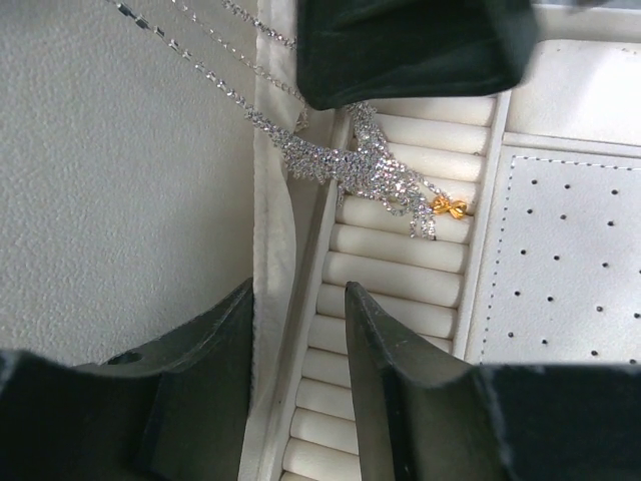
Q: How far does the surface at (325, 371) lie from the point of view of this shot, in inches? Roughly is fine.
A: 7 inches.
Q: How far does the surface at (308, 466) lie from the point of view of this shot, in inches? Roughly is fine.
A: 6 inches.
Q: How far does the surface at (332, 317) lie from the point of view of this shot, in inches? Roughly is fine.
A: 7 inches.
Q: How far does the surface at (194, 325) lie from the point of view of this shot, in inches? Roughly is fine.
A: 4 inches.
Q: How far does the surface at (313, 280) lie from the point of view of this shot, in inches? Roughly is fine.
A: 7 inches.
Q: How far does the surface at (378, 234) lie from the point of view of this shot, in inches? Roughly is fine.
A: 7 inches.
